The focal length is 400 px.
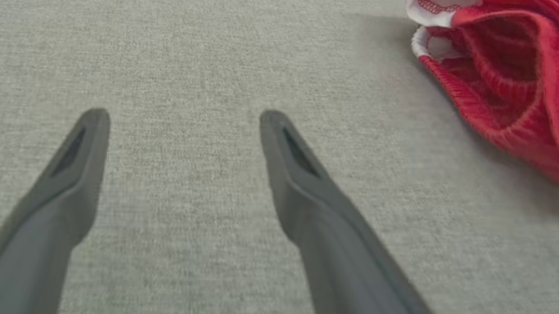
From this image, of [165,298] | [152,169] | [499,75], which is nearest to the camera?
[165,298]

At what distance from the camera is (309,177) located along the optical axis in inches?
3.39

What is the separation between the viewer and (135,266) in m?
0.127

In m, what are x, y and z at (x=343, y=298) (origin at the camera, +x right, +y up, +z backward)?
(0.009, -0.022, -0.069)

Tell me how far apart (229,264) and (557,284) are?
12.2 cm

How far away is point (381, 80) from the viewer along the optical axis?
8.82 inches

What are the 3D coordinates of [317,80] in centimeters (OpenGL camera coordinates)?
(1.9, 3.9, -21.0)

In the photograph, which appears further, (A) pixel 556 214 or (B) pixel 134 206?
(A) pixel 556 214

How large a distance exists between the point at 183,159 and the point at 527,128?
143 mm

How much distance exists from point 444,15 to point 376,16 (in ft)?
0.192

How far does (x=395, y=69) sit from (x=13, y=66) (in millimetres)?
199

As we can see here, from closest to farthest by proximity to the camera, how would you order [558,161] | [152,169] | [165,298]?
1. [165,298]
2. [152,169]
3. [558,161]

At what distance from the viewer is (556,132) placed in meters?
0.179

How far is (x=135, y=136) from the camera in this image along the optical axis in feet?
0.512

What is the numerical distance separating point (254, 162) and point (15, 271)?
11.0 cm

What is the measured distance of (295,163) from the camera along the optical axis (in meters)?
0.089

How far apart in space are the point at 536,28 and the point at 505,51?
0.100ft

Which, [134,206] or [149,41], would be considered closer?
[134,206]

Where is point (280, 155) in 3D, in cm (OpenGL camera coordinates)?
(0.0, 0.0, -9.1)

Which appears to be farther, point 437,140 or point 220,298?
point 437,140

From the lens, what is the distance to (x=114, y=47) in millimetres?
187

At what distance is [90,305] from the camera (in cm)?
11.6

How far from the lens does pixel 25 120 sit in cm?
14.5
